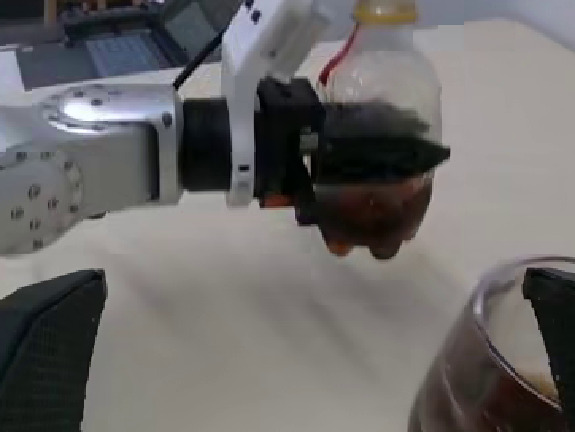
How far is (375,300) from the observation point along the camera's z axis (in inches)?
15.72

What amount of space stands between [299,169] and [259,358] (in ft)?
0.37

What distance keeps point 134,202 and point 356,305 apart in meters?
0.16

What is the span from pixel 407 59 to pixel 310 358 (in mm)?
173

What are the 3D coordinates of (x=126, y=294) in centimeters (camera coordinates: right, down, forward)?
(-10.2, 5.0, 38.9)

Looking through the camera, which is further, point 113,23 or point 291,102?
point 113,23

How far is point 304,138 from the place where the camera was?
31.2 cm

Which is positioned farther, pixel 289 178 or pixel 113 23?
pixel 113 23

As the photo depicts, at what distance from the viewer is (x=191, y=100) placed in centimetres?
31.6

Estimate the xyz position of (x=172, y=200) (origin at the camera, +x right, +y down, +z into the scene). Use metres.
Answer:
(-0.060, -0.008, 0.323)

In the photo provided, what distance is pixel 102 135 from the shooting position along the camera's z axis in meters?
0.28

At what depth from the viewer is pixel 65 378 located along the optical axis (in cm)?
8.1

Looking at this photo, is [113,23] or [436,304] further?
[113,23]

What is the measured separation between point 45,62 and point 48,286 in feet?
3.05

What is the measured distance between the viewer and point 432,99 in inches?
12.88

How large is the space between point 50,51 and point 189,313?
71.4 centimetres

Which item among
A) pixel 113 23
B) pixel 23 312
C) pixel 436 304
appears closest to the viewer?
pixel 23 312

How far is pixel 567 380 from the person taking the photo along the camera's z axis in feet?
0.31

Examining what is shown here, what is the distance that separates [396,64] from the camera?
0.32m

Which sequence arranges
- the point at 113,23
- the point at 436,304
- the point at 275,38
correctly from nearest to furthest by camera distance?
the point at 275,38 → the point at 436,304 → the point at 113,23

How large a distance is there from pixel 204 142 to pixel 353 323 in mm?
151

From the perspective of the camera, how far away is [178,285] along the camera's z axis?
0.40m

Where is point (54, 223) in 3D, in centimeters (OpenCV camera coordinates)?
(-10.6, 0.3, 27.9)
